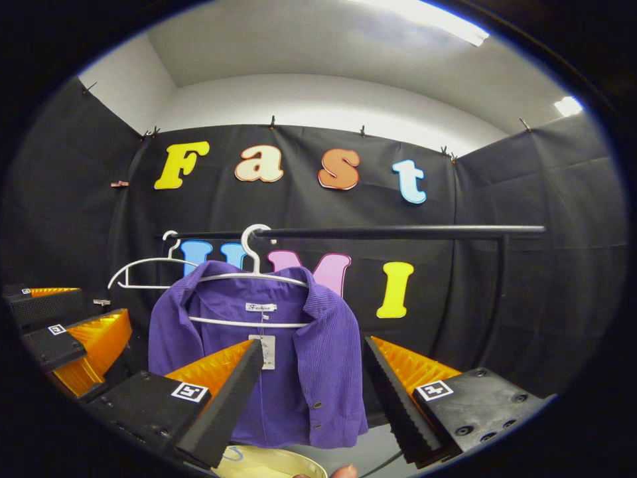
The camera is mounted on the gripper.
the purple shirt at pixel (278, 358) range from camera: 13.4 in
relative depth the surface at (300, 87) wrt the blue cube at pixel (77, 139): not found
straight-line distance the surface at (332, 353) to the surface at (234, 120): 56.0 in
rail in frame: yes
